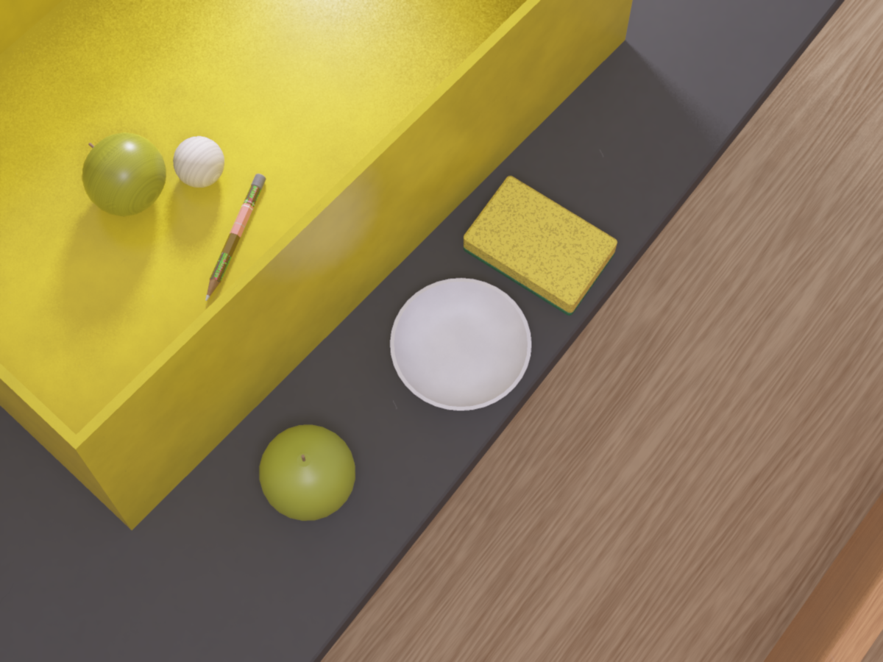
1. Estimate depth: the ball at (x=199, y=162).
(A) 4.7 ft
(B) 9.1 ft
A
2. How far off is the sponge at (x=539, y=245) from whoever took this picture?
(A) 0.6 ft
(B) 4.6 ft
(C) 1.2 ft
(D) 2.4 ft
B
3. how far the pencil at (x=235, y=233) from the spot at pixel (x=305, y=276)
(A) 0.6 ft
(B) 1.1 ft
A
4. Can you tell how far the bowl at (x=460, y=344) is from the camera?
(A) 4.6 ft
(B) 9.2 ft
A
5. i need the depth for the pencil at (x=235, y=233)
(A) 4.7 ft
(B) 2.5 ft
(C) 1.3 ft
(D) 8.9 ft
A
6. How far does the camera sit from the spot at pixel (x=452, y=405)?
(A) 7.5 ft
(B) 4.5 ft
B
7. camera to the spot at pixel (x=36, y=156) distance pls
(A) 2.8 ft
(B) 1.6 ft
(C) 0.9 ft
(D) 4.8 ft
D
